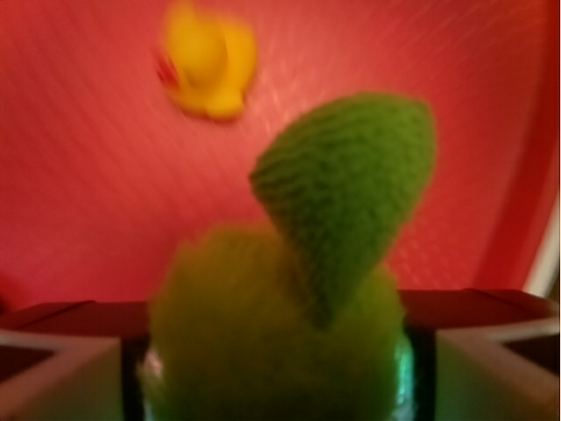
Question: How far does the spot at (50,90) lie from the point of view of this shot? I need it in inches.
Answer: Approx. 4.1 inches.

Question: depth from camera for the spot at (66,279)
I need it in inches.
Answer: Approx. 4.8 inches.

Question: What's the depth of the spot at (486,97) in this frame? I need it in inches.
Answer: Approx. 4.9 inches.

